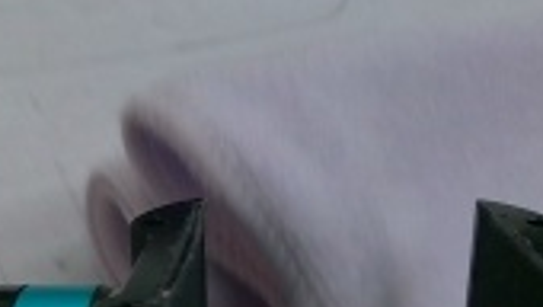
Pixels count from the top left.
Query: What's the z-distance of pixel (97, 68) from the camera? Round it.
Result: Around 18 centimetres
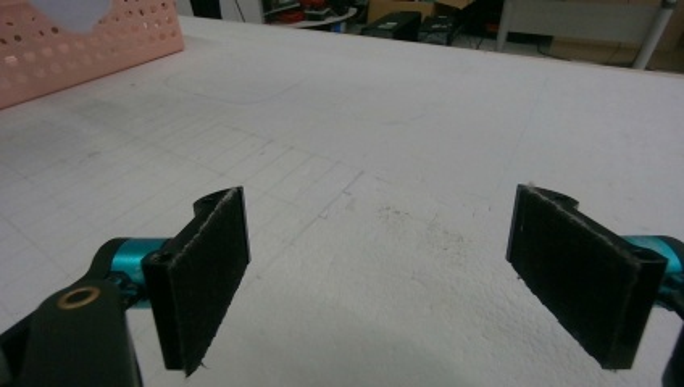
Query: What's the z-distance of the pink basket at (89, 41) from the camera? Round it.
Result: Around 37 centimetres
